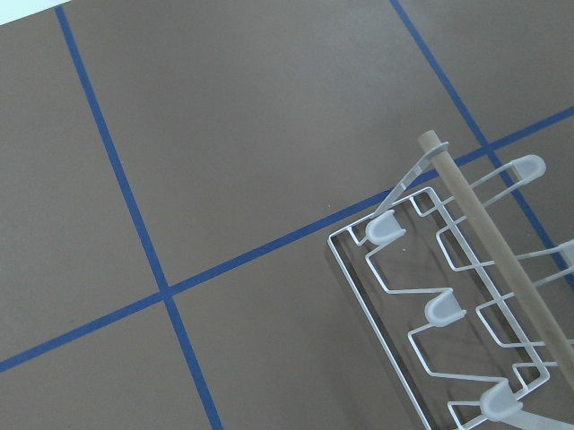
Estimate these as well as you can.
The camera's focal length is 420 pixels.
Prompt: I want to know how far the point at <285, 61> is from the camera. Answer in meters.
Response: 0.518 meters from the camera.

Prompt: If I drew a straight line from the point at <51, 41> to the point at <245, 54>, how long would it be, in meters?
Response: Somewhere around 0.243 meters.

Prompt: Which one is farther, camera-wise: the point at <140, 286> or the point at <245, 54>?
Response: That would be the point at <245, 54>.

